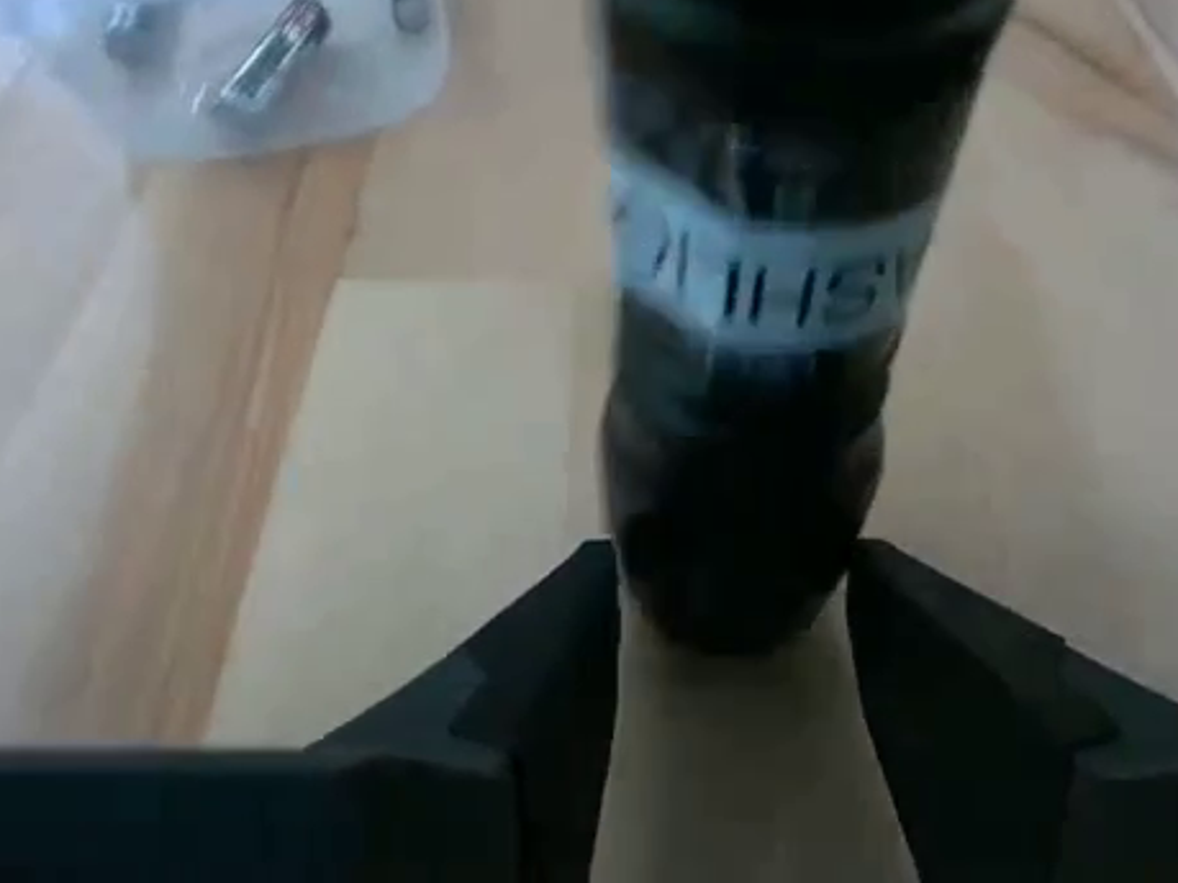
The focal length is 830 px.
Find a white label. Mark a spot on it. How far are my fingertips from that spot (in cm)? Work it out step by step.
Where the fingertips would meet: at (736, 575), depth ~ 11.0 cm
White label: at (768, 283), depth ~ 6.6 cm
Forward = object depth - fingertip depth = 6.6 - 11.0 = -4.4 cm
Right of the fingertips ~ -0.1 cm
Down from the fingertips ~ -3.1 cm
Distance = sqrt(forward**2 + right**2 + down**2) = sqrt((-4.4)**2 + (-0.1)**2 + (-3.1)**2) = 5.4 cm
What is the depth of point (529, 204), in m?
0.166
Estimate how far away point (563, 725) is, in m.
0.069
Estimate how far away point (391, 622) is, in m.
0.115
